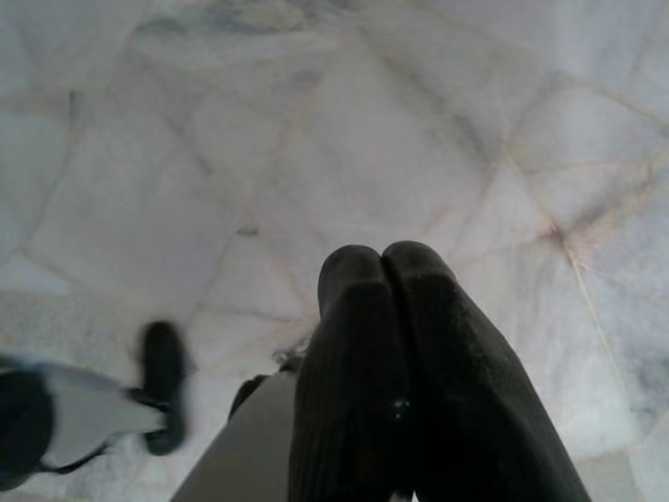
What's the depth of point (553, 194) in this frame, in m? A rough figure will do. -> Roughly 0.63 m from the viewpoint.
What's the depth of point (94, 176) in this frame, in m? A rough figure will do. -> Roughly 0.68 m from the viewpoint.
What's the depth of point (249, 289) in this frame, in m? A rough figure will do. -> Roughly 0.65 m from the viewpoint.
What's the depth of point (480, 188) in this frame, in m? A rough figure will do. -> Roughly 0.63 m from the viewpoint.
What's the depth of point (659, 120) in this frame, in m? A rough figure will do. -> Roughly 0.62 m from the viewpoint.
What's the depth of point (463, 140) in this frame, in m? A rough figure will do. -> Roughly 0.64 m from the viewpoint.
